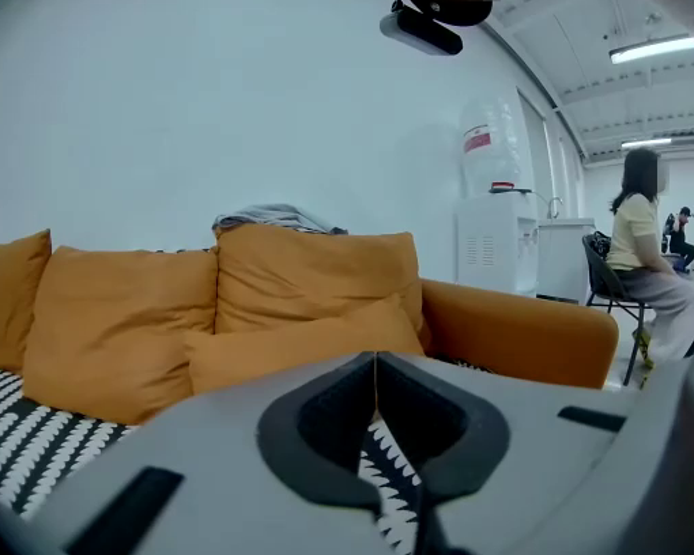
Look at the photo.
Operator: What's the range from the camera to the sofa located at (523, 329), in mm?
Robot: 267
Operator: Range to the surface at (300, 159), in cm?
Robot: 56.6
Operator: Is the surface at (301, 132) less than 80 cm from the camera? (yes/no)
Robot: Yes
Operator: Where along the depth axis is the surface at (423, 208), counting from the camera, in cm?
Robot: 75.9
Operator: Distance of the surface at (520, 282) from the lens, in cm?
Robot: 64.3
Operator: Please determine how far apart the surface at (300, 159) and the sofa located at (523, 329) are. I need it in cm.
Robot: 69.8
